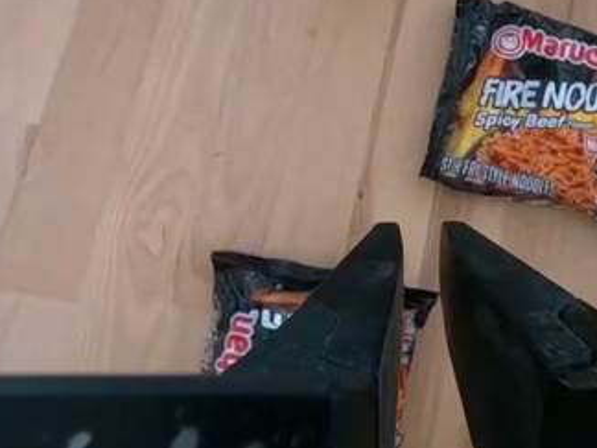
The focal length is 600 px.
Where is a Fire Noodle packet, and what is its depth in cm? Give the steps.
Position in the image: (544, 98)
Opposite edges: (524, 197), (571, 26)
Size in the image = √((571 - 524)² + (197 - 26)²) = 177 px
Physical size ≈ 11.2 cm
Distance = focal length × physical size / size in the image = 600 × 11.2 / 177 = 38.0 cm
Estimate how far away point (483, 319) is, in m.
0.079
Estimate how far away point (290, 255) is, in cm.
35.0
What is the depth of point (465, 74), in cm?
36.8
